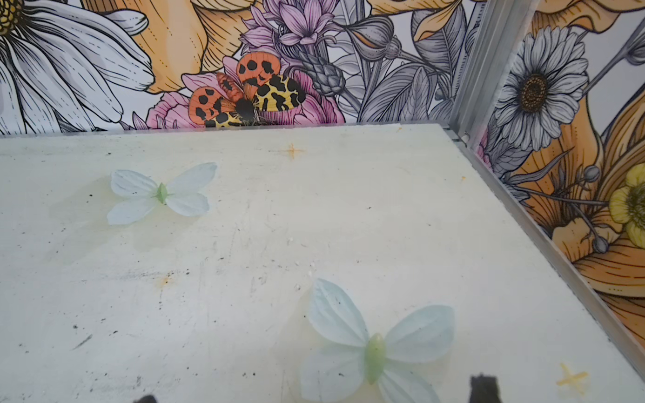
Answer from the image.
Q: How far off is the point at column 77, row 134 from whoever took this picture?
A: It's 40.6 centimeters away.
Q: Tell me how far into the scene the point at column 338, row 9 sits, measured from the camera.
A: The camera is 37.5 centimeters from the point at column 338, row 9.
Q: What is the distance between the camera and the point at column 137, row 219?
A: 27.6 centimeters, roughly.
